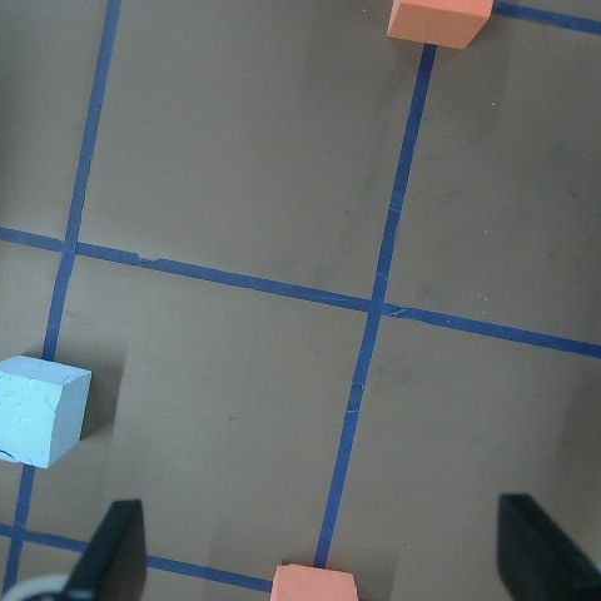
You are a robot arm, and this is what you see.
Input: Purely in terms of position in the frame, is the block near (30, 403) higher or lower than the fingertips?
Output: Higher.
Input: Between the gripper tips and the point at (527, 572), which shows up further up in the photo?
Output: The gripper tips.
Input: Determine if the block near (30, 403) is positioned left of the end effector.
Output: Yes.
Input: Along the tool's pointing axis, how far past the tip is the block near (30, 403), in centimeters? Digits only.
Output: 24.4
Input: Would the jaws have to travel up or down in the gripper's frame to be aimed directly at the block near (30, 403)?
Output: down
